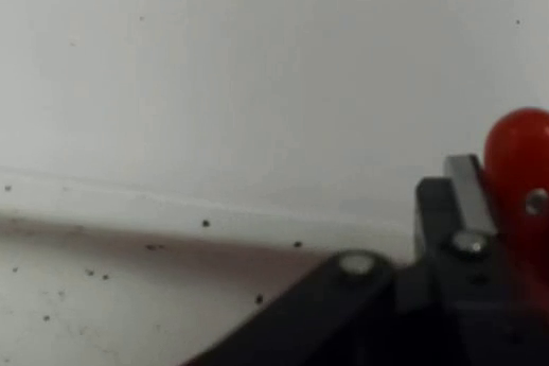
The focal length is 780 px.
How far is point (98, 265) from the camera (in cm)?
22.5
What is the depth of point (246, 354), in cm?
10.1
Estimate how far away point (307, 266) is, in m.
0.215
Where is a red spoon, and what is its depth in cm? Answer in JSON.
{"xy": [531, 151], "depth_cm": 15.4}
